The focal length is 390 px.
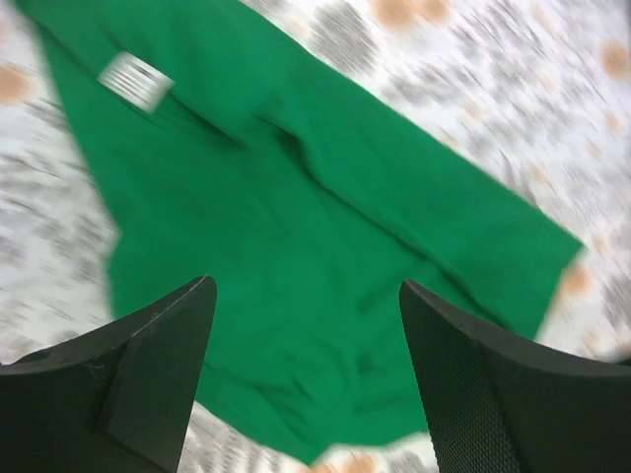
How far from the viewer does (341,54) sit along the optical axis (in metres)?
0.333

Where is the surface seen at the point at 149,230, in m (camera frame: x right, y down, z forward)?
(-0.121, -0.008, 0.294)

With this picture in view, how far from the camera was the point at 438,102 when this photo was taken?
358 millimetres

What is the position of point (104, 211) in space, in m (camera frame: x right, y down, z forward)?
(-0.152, -0.021, 0.287)

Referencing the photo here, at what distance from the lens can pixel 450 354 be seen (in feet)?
0.312

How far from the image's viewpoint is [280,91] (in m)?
0.316

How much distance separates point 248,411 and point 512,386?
11.22 inches

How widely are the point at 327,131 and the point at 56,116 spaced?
8.07 inches

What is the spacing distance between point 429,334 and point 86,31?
0.313 m

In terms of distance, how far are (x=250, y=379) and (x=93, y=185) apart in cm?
19.3

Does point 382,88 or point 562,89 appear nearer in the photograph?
point 382,88

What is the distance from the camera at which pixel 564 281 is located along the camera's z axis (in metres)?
0.398

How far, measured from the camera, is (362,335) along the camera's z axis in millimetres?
335

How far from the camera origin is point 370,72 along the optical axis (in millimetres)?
340

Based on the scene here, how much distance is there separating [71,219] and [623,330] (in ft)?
1.806

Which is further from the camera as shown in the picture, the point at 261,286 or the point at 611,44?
the point at 611,44

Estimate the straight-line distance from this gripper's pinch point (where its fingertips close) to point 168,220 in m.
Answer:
0.186

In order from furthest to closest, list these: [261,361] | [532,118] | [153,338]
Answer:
[532,118] → [261,361] → [153,338]

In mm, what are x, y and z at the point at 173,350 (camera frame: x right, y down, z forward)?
(-37, 31, 107)

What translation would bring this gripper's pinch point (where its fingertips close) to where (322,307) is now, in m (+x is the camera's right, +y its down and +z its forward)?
(0.014, 0.039, 0.178)

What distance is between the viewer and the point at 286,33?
0.314m

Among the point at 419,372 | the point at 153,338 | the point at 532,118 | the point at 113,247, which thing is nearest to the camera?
the point at 153,338

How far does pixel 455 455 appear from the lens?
3.59 inches

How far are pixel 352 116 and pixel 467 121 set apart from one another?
0.119 meters

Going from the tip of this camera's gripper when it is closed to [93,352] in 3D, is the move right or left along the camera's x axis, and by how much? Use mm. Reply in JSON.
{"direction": "left", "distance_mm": 42}

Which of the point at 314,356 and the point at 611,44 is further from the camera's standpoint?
the point at 611,44

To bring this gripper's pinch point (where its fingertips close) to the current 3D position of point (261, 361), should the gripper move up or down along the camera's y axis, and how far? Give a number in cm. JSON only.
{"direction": "down", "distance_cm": 8.0}
